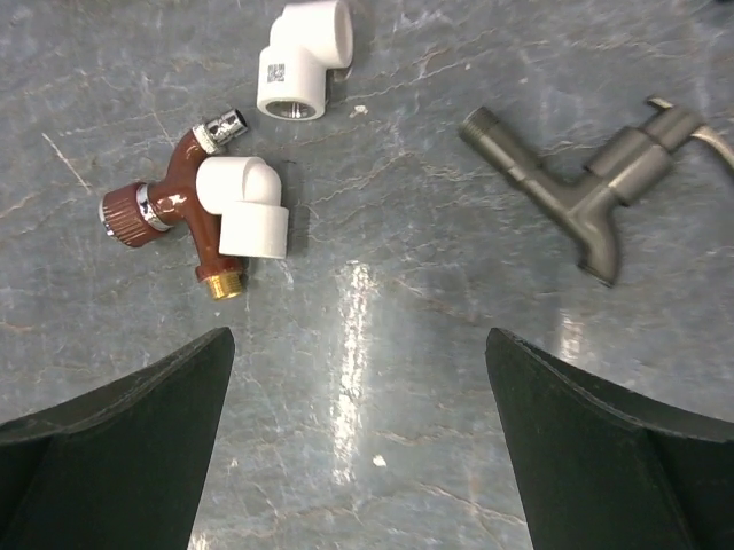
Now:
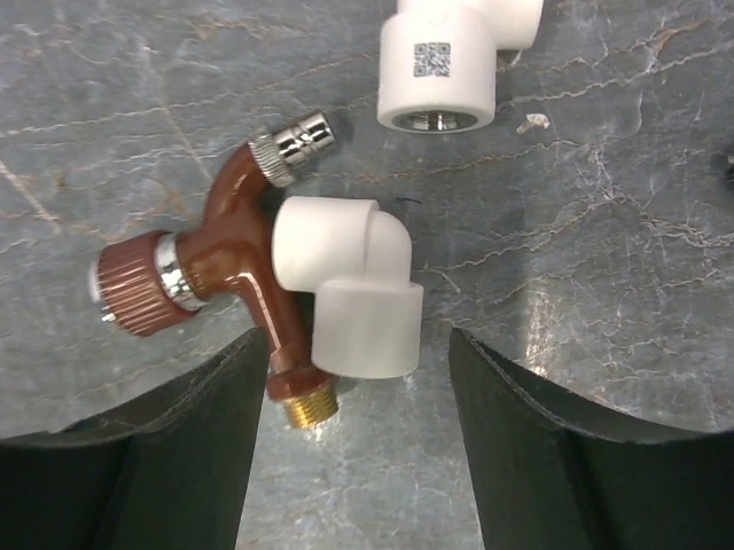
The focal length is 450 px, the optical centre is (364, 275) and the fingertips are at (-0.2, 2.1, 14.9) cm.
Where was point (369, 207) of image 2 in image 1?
[250, 159]
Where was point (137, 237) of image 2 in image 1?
[127, 186]
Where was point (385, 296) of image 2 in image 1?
[255, 208]
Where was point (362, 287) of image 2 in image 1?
[243, 204]
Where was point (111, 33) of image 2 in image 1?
[127, 71]
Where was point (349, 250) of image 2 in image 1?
[236, 183]
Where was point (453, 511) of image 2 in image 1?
[316, 366]
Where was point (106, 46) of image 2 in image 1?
[124, 79]
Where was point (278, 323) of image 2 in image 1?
[204, 234]
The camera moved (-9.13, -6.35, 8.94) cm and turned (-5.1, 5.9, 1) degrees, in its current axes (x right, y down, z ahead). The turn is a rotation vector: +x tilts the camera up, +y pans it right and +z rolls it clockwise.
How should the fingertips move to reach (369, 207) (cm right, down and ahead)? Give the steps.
In image 1: (250, 159)
Lens distortion: small
With the camera's turn undone = (250, 159) rotated by (5.1, -5.9, -1) degrees = (193, 113)
Shift in x = 193 - 369 = -176 px
Pixels from centre = 193 - 364 = -171 px
Depth = (focal length * move right - pixels from centre * move ahead) / shift = (450 * (-9.13) - (-171) * 8.94) / (-176) = (-4108.5 - (-1528.74)) / (-176) = -2579.76 / (-176) = 14.7 cm
Right of the camera = (x - centre x) * depth / focal length = (369 - 364) * 14.7 / 450 = 0.2 cm
Down from the camera = (y - centre y) * depth / focal length = (207 - 275) * 14.7 / 450 = -2.2 cm
From the fingertips = (right, down, depth) - fingertips = (0.2, -2.2, 14.7) - (-0.2, 2.1, 14.9) = (0.4, -4.3, -0.2) cm
Between the fingers? no
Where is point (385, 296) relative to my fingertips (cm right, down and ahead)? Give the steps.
In image 1: (255, 208)
Lens distortion: small
With the camera's turn undone = (255, 208) rotated by (5.1, -5.9, -1) degrees = (200, 166)
Shift in x = 200 - 385 = -185 px
Pixels from centre = 200 - 364 = -164 px
Depth = (focal length * move right - pixels from centre * move ahead) / shift = (450 * (-9.13) - (-164) * 8.94) / (-185) = (-4108.5 - (-1466.16)) / (-185) = -2642.34 / (-185) = 14.3 cm
Right of the camera = (x - centre x) * depth / focal length = (385 - 364) * 14.3 / 450 = 0.7 cm
Down from the camera = (y - centre y) * depth / focal length = (296 - 275) * 14.3 / 450 = 0.7 cm
From the fingertips = (right, down, depth) - fingertips = (0.7, 0.7, 14.3) - (-0.2, 2.1, 14.9) = (0.9, -1.4, -0.6) cm
Between the fingers? maybe
